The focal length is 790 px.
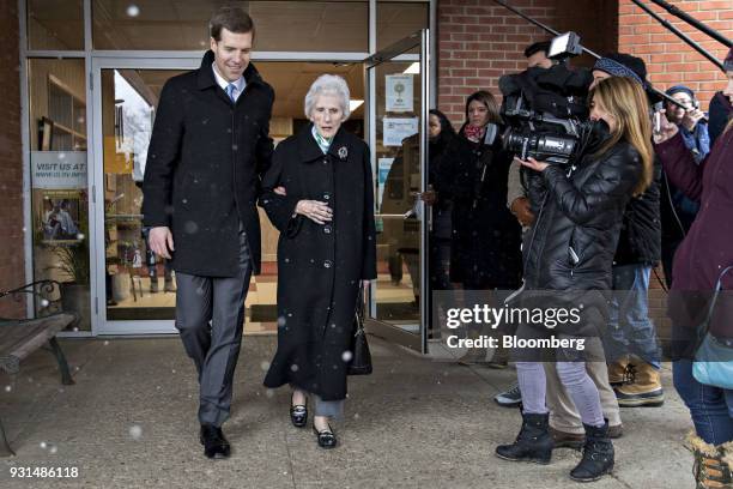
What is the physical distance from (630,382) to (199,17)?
4.60 meters

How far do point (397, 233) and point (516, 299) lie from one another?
3.10 m

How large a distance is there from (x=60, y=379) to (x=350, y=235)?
2.46m

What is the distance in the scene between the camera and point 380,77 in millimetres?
6809

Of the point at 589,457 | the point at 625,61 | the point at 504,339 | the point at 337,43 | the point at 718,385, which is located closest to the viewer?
the point at 718,385

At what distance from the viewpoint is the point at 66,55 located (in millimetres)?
6555

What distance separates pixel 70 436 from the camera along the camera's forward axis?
3.87 m

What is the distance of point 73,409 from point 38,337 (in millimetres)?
446

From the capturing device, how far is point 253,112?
3.79m

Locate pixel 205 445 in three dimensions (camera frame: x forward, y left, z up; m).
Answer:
(3.62, 0.74, -0.93)

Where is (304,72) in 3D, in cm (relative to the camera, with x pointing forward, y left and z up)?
(840, 66, 184)

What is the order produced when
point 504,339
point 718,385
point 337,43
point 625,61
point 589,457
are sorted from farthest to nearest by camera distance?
point 337,43 → point 504,339 → point 625,61 → point 589,457 → point 718,385

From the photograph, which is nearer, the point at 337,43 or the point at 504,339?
the point at 504,339

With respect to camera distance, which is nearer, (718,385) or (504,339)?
(718,385)

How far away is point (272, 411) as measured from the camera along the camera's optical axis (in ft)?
14.3

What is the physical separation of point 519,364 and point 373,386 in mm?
1592

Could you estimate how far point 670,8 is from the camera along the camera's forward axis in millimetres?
3273

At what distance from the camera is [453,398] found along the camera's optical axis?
468 centimetres

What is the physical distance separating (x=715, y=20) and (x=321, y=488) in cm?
477

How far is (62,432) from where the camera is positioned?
3.95m

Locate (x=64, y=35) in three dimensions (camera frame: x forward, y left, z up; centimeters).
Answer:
(656, 252, 174)

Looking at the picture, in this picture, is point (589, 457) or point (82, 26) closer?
point (589, 457)

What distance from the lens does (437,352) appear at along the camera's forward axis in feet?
19.9
